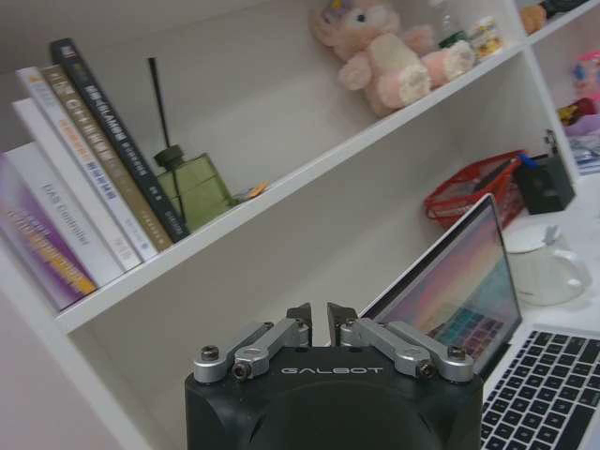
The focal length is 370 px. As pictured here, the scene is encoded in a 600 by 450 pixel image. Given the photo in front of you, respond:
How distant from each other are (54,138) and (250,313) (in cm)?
41.3

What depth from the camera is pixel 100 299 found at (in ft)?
1.175

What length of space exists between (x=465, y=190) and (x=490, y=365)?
1.987 feet

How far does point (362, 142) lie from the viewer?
0.538 m

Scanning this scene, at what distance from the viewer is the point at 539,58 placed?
50.77 inches

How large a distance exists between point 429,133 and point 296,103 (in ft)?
1.309

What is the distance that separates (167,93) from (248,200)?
311 millimetres

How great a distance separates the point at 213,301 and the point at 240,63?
17.89 inches

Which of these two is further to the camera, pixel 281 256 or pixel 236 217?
pixel 281 256

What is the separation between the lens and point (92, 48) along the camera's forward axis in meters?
0.579

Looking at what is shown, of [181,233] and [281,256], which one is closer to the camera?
[181,233]

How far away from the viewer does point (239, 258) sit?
0.674 metres

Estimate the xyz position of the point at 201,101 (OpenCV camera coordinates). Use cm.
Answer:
(-17.9, -23.1, 67.0)

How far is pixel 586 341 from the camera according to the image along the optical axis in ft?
1.451

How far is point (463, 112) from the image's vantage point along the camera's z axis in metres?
0.953

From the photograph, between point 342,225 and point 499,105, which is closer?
point 342,225

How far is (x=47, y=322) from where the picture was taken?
0.334 metres

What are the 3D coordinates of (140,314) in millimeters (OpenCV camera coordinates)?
(-251, 135, 582)

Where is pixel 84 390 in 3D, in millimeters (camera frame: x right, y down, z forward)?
(-199, 150, 341)

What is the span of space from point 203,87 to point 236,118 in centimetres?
7.9

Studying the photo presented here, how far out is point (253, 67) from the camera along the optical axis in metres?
0.729

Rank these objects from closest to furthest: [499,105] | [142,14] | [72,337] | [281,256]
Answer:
[72,337], [142,14], [281,256], [499,105]

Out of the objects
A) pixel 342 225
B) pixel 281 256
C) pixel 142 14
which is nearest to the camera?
pixel 142 14
